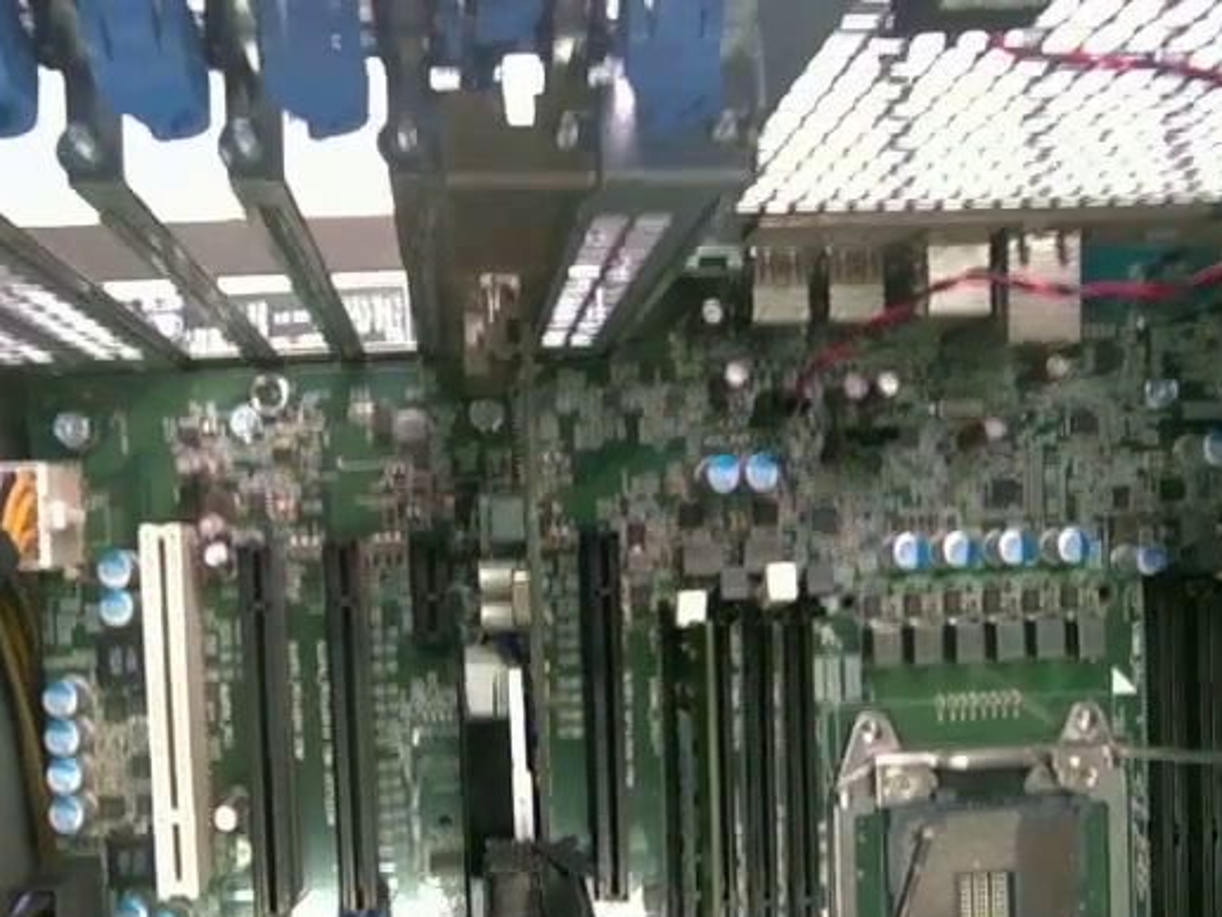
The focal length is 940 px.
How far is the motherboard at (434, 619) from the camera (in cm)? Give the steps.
Actual span ≈ 27.4 cm
Edge pixels: (46, 598), (1146, 658)
Span in pixels = √((1146 − 46)² + (658 − 598)²) = 1102 px
Depth = focal length × actual span / span in pixels = 940 × 27.4 / 1102 = 23.4 cm
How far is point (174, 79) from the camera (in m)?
0.11
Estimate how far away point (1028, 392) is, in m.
0.23
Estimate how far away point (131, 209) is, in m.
0.13
